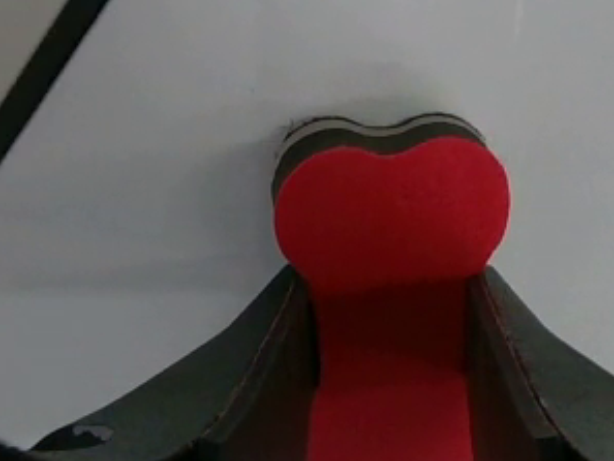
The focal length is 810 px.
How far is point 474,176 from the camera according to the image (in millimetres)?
124

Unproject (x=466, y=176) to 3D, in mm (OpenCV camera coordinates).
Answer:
(25, -8, 124)

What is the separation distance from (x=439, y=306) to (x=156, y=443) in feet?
0.225

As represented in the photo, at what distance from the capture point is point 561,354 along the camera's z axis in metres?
0.098

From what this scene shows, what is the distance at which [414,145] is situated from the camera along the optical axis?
12.3 cm

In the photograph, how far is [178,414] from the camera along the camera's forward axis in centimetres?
8.4

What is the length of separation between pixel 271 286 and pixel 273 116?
36 millimetres

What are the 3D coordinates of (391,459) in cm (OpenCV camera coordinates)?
(1.5, 4.1, 14.6)

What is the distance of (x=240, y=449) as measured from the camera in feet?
0.255

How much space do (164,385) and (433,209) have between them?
0.052m

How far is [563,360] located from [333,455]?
63 millimetres

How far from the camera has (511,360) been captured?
0.312 ft

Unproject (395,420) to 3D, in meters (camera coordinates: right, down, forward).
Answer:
(0.016, 0.033, 0.143)

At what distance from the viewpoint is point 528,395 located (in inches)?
3.32

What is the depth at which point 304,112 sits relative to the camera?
150 millimetres

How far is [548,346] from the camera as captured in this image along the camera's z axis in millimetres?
101

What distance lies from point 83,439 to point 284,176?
2.40 inches
